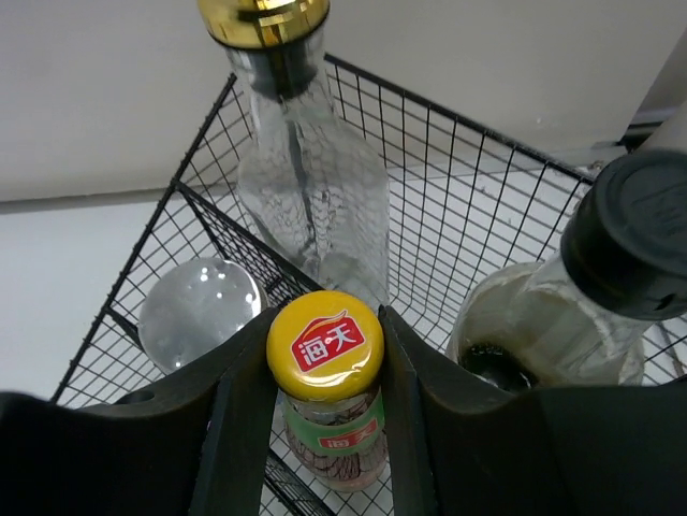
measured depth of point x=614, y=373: 13.0 cm
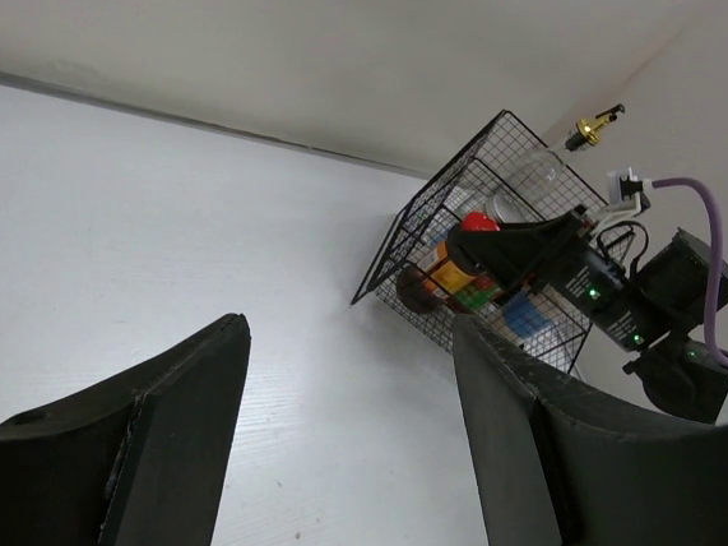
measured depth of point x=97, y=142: 54.3 cm
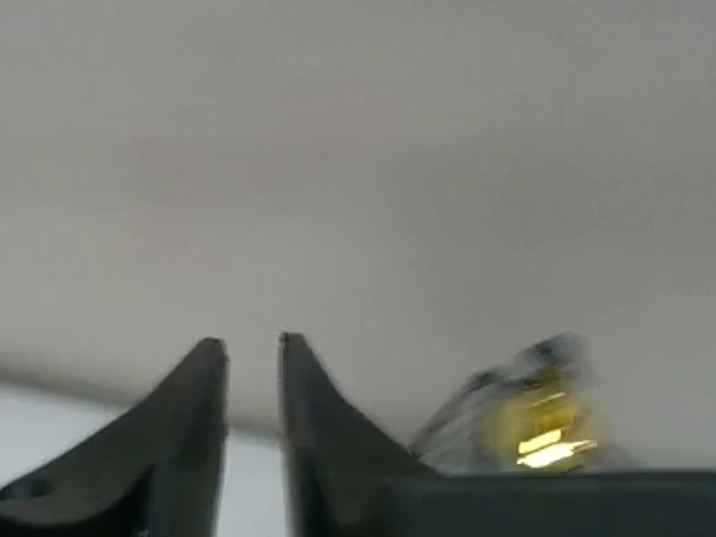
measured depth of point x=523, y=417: 25.5 cm
